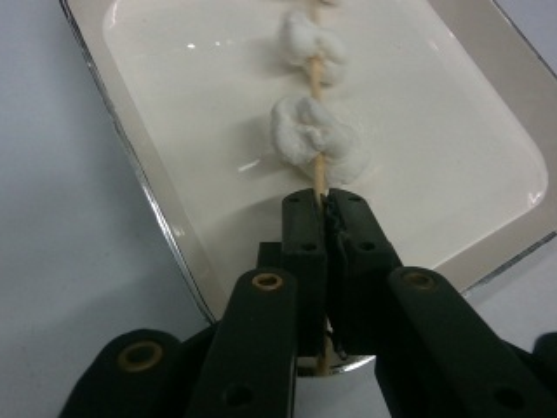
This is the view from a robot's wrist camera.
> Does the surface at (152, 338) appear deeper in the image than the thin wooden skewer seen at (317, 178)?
No.
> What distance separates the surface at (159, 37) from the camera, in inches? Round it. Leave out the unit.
5
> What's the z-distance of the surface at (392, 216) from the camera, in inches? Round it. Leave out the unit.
5
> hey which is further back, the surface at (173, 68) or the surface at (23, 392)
surface at (173, 68)
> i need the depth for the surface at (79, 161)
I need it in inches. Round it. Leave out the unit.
4
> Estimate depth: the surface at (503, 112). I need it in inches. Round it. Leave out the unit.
6
